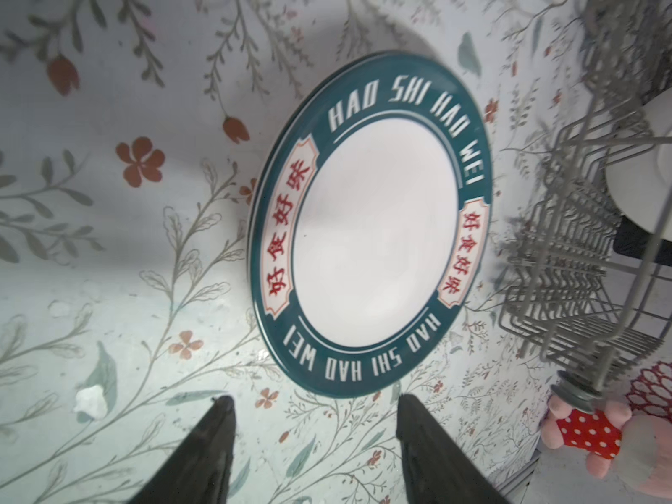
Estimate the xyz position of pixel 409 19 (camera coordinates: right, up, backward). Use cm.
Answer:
(3.8, 11.3, -14.7)

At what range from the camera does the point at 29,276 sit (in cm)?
9.1

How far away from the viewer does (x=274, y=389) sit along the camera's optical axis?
16.1 cm

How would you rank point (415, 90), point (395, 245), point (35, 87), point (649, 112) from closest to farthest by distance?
point (35, 87), point (415, 90), point (395, 245), point (649, 112)

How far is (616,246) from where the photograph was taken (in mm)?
439

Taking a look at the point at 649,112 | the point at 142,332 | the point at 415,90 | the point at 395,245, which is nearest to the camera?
the point at 142,332

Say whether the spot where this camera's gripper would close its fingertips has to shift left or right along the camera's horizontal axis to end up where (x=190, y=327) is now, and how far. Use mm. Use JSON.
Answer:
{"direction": "left", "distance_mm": 62}

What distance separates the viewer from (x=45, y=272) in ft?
0.305

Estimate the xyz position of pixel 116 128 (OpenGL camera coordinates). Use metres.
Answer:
(-0.076, 0.040, -0.094)

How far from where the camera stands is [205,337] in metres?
0.131

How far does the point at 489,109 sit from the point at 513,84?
3.0 centimetres

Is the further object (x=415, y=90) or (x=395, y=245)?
(x=395, y=245)

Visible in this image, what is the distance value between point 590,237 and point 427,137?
35.7 cm

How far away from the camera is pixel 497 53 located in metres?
0.192

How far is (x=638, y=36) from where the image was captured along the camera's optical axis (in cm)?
29.1

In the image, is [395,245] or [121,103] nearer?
[121,103]

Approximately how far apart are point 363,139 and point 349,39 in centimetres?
4.4

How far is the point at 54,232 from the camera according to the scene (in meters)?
0.092

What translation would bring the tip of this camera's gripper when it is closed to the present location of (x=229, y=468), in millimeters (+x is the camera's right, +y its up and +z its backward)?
(-31, -17, 3)

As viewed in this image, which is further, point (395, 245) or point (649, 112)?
point (649, 112)

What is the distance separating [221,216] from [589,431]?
0.669 metres

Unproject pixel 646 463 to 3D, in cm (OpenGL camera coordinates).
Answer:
(46.8, -29.9, -44.9)

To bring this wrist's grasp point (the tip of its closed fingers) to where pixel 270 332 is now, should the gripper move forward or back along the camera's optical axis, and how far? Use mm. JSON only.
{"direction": "forward", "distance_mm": 23}

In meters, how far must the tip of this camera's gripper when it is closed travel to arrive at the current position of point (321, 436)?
0.123

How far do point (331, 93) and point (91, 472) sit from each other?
183 mm

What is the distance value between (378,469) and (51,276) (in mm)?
272

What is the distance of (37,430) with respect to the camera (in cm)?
10.4
